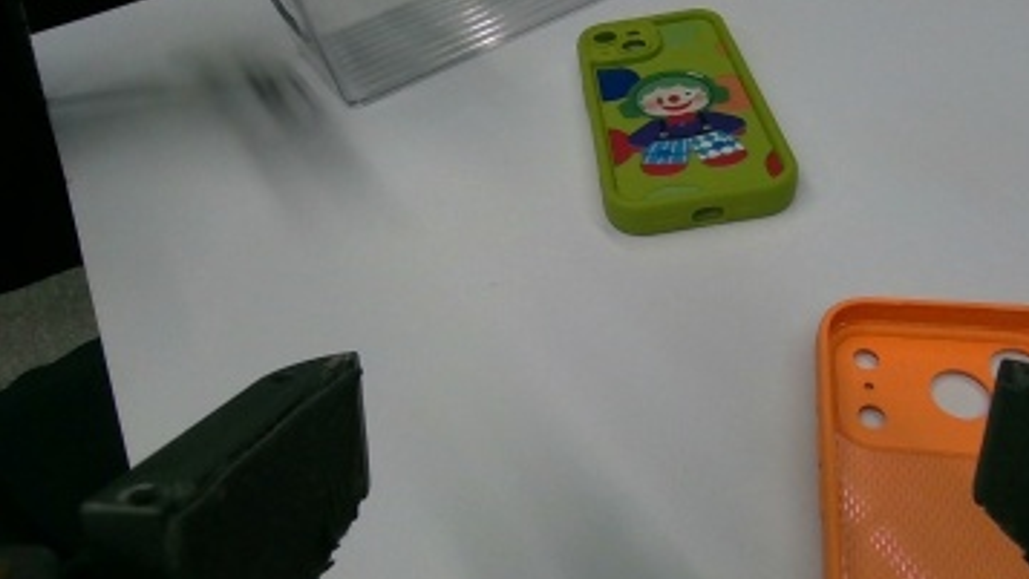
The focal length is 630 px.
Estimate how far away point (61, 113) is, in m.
0.36
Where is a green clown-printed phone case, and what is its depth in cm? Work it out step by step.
Position in the image: (696, 159)
Endpoints: (594, 134), (765, 106)
Apparent span = sqrt((765 - 594)^2 + (134 - 106)^2) = 173 px
Physical span: about 7.3 cm
Depth = focal length * physical span / apparent span = 630 * 7.3 / 173 = 26.6 cm
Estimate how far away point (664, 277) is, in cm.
22.7
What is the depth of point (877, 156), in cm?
25.6
